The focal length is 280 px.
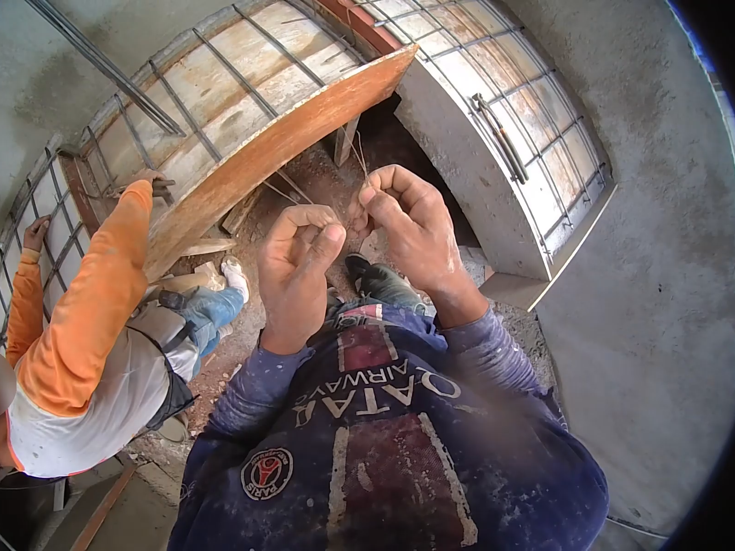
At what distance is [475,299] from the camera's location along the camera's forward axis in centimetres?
27.3

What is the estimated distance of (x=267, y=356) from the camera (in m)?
0.272

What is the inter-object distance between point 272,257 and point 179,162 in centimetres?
50.2

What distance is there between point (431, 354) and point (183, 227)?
511mm

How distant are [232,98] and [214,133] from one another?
9.8cm

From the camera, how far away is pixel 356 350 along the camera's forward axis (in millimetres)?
391

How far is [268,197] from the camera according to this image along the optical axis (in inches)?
51.82

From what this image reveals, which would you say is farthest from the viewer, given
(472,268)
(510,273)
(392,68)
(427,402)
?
(472,268)

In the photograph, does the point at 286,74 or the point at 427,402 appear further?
the point at 286,74

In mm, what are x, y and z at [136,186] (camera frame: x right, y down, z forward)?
(-429, -170, 380)

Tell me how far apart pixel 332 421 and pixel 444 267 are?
0.177 metres

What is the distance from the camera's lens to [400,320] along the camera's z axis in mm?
532

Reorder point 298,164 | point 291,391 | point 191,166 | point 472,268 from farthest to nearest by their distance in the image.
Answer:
point 472,268 → point 298,164 → point 191,166 → point 291,391

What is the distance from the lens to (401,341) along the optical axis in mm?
401

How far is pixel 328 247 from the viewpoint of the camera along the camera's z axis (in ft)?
0.819

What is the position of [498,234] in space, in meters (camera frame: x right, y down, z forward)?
(0.348, -0.105, 0.685)

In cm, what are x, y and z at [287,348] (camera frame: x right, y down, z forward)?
(-8.1, 7.5, 27.3)

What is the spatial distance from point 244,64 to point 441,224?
25.63 inches

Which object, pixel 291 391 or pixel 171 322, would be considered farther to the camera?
pixel 171 322

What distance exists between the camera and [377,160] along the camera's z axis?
1.334 m

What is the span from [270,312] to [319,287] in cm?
5.5

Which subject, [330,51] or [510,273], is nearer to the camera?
[330,51]

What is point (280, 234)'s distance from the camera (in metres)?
0.254
